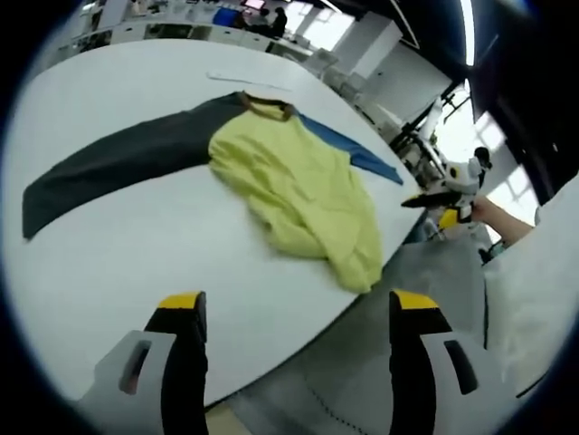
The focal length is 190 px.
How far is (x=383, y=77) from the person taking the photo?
11.707 feet

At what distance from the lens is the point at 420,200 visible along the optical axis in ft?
1.158

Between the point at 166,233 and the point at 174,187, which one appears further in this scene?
the point at 174,187

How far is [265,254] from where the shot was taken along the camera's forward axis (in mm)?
208

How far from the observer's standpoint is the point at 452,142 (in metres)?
2.894

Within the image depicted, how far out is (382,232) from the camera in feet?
1.168

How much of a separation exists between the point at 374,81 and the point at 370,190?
5025 millimetres

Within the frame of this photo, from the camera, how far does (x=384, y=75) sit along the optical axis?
11.540 feet

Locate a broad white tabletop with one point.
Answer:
[118,245]

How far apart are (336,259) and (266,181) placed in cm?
13.4

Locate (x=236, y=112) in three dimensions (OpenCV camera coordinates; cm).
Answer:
(-11.5, -18.9, 31.6)

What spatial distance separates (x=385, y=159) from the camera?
634 millimetres

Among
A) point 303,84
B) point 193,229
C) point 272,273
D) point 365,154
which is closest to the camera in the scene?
point 193,229

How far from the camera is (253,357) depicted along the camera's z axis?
0.453 feet

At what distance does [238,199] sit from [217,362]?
0.184m

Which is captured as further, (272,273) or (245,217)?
(245,217)

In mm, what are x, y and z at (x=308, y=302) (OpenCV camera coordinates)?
(13, 101, 201)

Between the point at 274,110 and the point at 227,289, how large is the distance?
0.387 m
